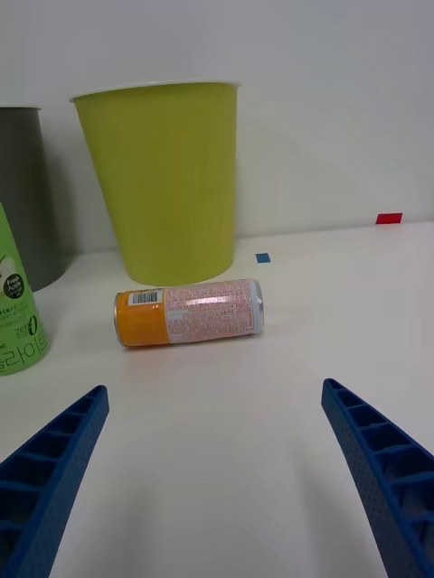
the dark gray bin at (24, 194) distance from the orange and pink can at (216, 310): 30.0 centimetres
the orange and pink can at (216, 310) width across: 5.2 centimetres
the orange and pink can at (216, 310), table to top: 5.2 centimetres
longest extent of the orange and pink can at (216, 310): 13.2 centimetres
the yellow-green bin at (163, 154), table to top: 22.2 centimetres
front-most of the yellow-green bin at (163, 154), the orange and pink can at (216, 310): the orange and pink can
